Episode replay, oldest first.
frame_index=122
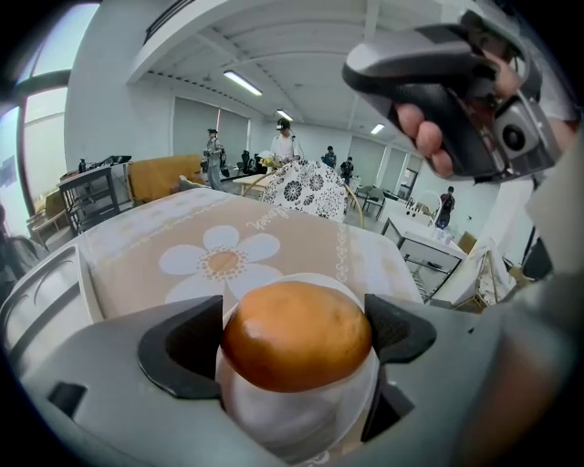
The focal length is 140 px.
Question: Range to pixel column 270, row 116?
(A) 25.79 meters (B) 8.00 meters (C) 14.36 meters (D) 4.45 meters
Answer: D

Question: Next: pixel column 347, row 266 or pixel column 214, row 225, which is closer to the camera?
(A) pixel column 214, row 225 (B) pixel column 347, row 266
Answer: B

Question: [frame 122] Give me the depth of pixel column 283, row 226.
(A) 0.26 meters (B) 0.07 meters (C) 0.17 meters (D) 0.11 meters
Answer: A

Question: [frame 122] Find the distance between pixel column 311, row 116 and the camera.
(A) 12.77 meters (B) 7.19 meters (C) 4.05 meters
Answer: C

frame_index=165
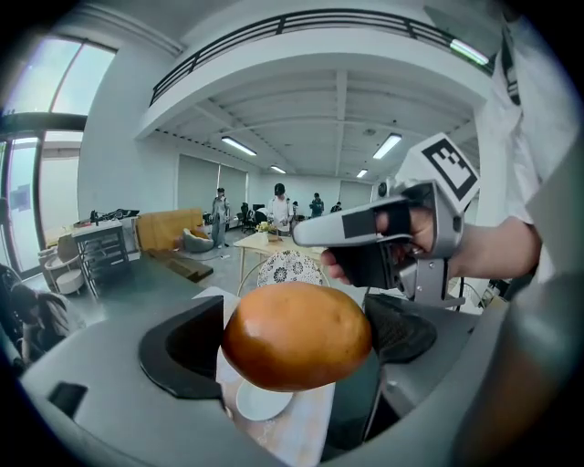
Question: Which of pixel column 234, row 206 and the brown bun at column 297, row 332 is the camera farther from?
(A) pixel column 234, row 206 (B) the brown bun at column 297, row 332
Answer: A

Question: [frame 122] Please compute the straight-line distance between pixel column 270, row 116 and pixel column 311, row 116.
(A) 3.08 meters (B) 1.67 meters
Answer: B

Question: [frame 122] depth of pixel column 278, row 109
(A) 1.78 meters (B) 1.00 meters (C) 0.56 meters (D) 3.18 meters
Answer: D

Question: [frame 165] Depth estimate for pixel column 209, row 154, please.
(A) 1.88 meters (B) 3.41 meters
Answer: B

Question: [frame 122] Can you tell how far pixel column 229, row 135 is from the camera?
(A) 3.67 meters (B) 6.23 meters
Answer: A

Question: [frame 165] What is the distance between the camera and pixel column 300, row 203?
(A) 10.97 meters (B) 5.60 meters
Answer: B

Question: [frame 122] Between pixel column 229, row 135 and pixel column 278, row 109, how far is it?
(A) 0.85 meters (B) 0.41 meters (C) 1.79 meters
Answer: C

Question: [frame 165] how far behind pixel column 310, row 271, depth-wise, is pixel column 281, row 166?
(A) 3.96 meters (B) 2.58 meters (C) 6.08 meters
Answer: A

